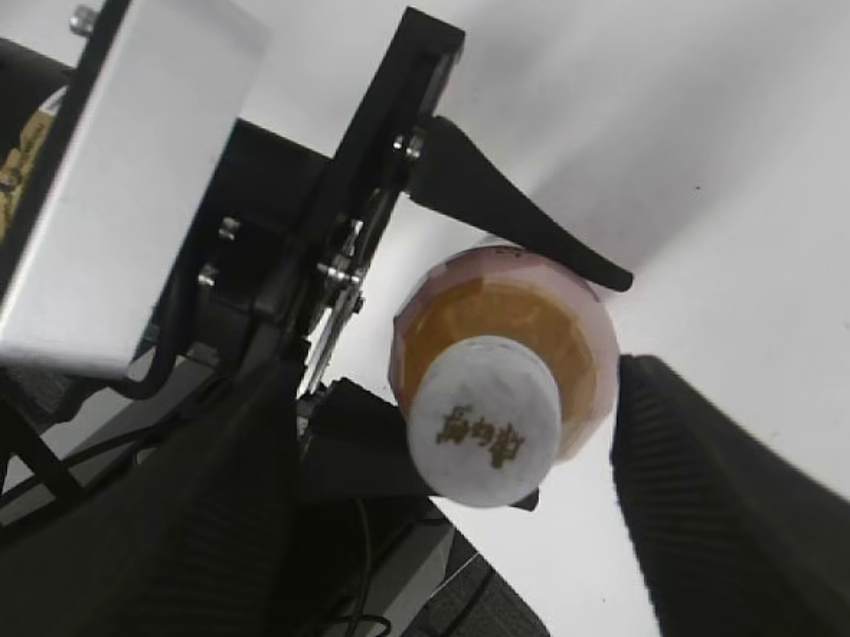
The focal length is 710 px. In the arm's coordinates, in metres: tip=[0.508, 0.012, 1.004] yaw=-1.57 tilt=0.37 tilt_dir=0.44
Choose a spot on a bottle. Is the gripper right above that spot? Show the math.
Bottle: pixel (504, 349)
Going straight down, the gripper lands at: (467, 391)
Error right in the picture ≈ 0.006 m
Error up in the picture ≈ 0.007 m
Picture right, in the arm's axes = (cos(yaw), sin(yaw)) = (cos(-1.57), sin(-1.57)) = (0.001, -1.000)
Picture up, in the arm's axes = (-sin(yaw), cos(yaw)) = (1.000, 0.001)
Move = error right · picture right + error up · picture up = 0.006 · (0.001, -1.000) + 0.007 · (1.000, 0.001) = (0.007, -0.006) m
Goal = tip + move = (0.508, 0.012) + (0.007, -0.006) = (0.515, 0.006) m
Length of the move = √(0.007² + (-0.006)²) = 0.009 m
Lined up (within 0.02 m)? 0.009 < 0.02, so yes
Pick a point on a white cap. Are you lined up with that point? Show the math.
White cap: pixel (484, 410)
Going straight down, the gripper lands at: (467, 391)
Error right in the picture ≈ 0.003 m
Error up in the picture ≈ -0.003 m
Picture right, in the arm's axes = (cos(yaw), sin(yaw)) = (cos(-1.57), sin(-1.57)) = (0.001, -1.000)
Picture up, in the arm's axes = (-sin(yaw), cos(yaw)) = (1.000, 0.001)
Move = error right · picture right + error up · picture up = 0.003 · (0.001, -1.000) + (-0.003) · (1.000, 0.001) = (-0.003, -0.003) m
Goal = tip + move = (0.508, 0.012) + (-0.003, -0.003) = (0.505, 0.009) m
Length of the move = √((-0.003)² + (-0.003)²) = 0.004 m
Lined up (within 0.02 m)? 0.004 < 0.02, so yes
